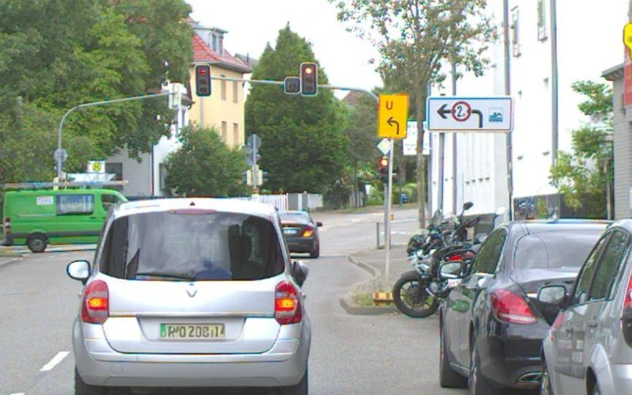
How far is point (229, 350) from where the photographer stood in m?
18.1

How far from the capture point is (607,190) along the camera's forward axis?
1913 inches

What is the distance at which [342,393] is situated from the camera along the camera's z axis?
22349 mm

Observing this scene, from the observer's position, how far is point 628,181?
48.2m

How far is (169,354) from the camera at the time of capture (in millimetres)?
18136

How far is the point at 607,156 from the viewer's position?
50.1m

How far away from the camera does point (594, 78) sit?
166 feet

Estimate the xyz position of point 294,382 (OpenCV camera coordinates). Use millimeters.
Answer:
(-142, 1237, 18237)

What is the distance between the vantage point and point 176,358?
18126 millimetres

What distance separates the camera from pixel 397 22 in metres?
41.0
